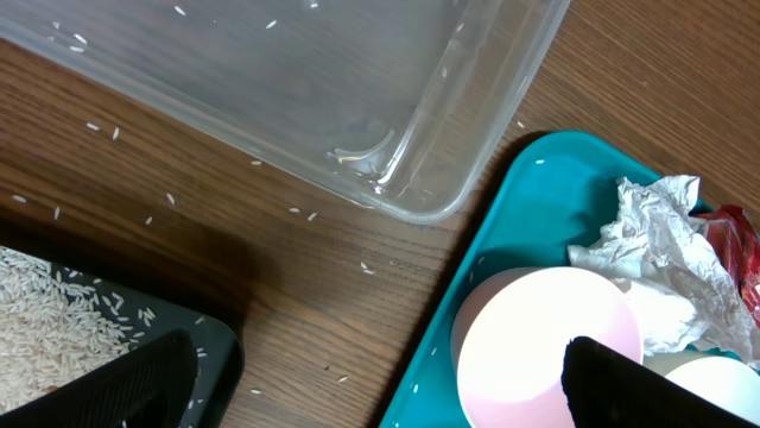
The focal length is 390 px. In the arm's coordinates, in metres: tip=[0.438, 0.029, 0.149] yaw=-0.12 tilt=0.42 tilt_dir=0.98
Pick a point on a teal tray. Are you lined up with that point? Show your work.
Teal tray: at (555, 202)
Going straight down, the gripper lands at: (331, 247)
Gap right in the picture ~ 0.152 m
Gap up in the picture ~ 0.029 m
Picture right, in the arm's axes = (cos(yaw), sin(yaw)) = (cos(-0.12), sin(-0.12)) = (0.993, -0.120)
Picture up, in the arm's axes = (-sin(yaw), cos(yaw)) = (0.120, 0.993)
Move = gap right * picture right + gap up * picture up = 0.152 * (0.993, -0.120) + 0.029 * (0.120, 0.993) = (0.154, 0.011) m
New position = tip + move = (0.438, 0.029) + (0.154, 0.011) = (0.592, 0.040) m
Length of the move = sqrt(0.154**2 + 0.011**2) = 0.154 m
Lined up (within 0.02 m)? 0.154 >= 0.02, so no
